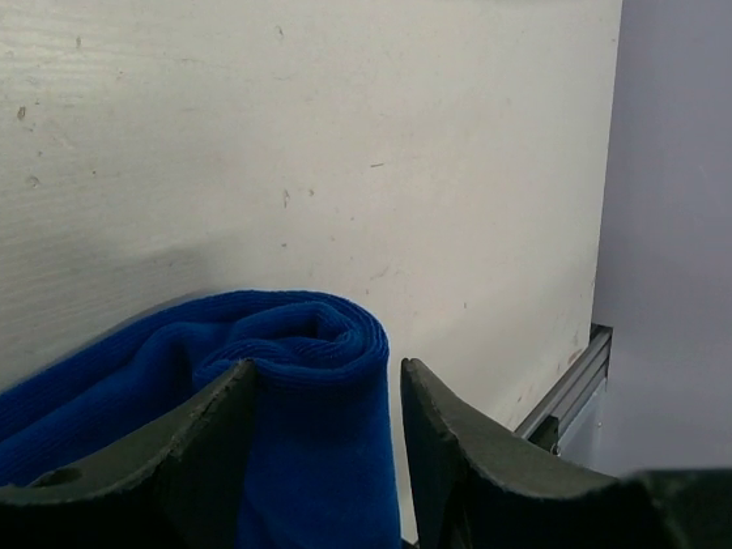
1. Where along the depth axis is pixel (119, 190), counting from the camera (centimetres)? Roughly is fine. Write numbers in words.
Sixteen centimetres.
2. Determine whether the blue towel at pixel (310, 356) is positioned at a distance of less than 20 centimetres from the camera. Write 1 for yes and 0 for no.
1
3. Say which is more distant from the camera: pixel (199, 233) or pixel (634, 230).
Pixel (634, 230).
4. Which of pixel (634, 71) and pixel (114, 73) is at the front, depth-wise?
Pixel (114, 73).
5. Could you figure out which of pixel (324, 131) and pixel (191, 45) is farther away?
Pixel (324, 131).
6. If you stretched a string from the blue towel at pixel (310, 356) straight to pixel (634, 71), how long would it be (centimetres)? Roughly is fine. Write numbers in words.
Fifty-six centimetres.
